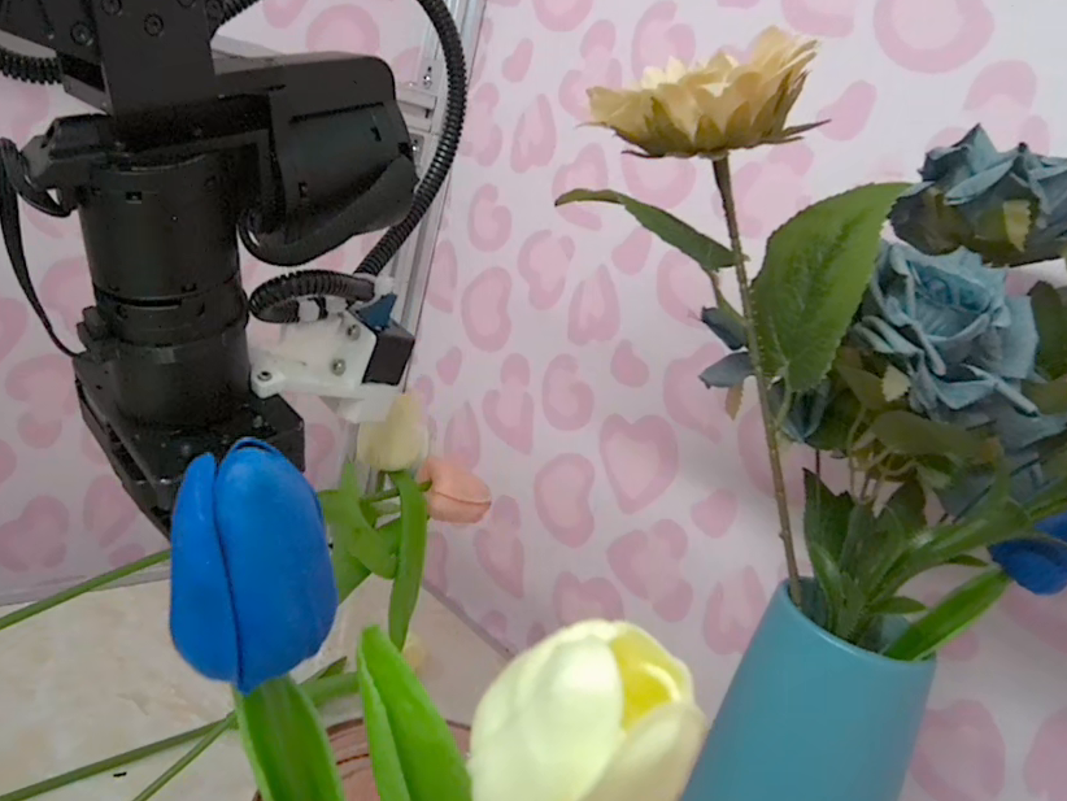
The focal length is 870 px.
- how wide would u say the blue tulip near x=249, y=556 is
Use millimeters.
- About 29 mm.
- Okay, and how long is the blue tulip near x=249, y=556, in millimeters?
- About 44 mm.
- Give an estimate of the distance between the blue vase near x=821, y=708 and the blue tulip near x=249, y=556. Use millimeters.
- About 319 mm.
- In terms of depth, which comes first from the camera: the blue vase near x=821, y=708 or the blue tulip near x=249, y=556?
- The blue tulip.
